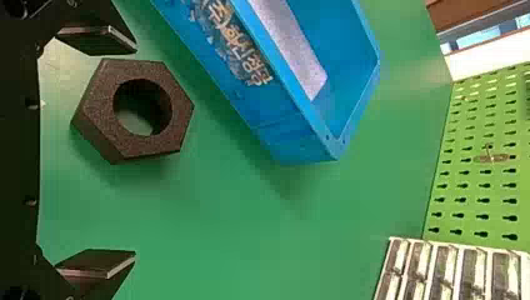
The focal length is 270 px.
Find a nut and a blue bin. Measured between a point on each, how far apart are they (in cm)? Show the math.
Nut: pixel (125, 78), depth ≈ 22.3 cm
Blue bin: pixel (295, 48), depth ≈ 44.2 cm
Offset across the image ≈ 19.8 cm
Depth offset = 44.2 - 22.3 = 21.9 cm
Total distance = √(offset across the image² + depth offset²) = √(19.8² + 21.9²) = 29.5 cm
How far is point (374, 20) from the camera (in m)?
0.679
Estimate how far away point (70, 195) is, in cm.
22.7
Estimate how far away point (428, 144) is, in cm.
81.5
